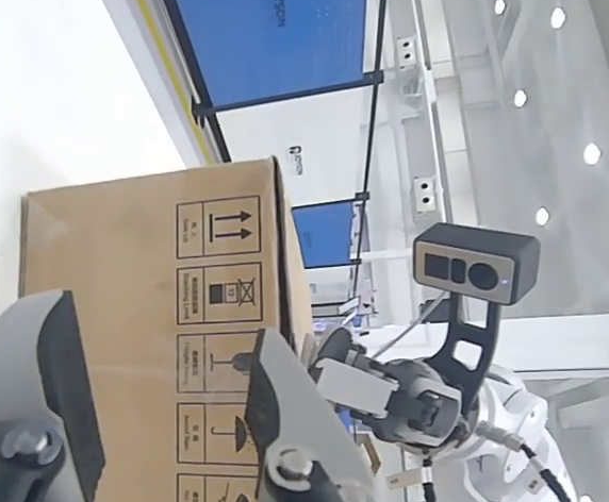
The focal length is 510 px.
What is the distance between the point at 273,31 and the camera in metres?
2.91

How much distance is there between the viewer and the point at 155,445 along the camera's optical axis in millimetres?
255

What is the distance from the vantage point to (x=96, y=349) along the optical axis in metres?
0.27

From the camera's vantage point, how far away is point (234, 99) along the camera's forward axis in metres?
3.34

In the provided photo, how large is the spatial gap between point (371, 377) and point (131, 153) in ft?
1.12

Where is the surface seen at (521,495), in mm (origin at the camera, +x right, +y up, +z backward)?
(156, -176, -384)

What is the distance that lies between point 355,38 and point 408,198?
186.95 inches

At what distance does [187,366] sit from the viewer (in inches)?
10.48

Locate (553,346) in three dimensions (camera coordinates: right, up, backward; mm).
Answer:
(2708, -1092, -6308)

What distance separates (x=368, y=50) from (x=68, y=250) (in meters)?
3.04

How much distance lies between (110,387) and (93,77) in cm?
29.7

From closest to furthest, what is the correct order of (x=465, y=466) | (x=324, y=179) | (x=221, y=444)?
(x=221, y=444)
(x=465, y=466)
(x=324, y=179)

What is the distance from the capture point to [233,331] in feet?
0.88

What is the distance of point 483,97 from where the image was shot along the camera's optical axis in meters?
7.91

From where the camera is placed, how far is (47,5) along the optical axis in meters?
0.37

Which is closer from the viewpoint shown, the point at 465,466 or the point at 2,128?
the point at 2,128

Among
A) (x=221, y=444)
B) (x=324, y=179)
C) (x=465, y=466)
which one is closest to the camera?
(x=221, y=444)

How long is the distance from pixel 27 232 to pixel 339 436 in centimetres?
27.3

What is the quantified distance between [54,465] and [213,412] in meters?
0.20

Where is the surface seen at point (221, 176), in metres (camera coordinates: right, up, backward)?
(-0.046, 0.042, -0.295)

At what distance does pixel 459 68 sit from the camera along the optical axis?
26.047 feet

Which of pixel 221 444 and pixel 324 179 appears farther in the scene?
pixel 324 179

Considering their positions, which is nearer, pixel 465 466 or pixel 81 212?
pixel 81 212
